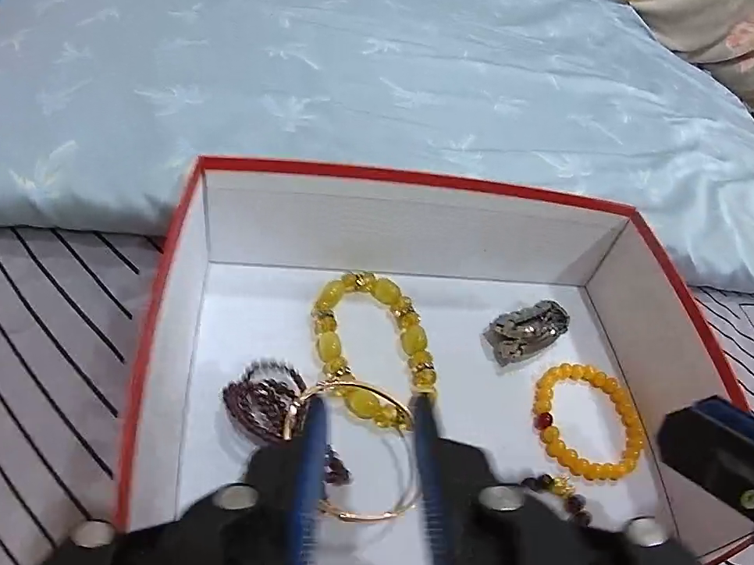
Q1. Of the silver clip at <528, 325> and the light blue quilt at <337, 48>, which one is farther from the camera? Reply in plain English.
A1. The light blue quilt, by depth.

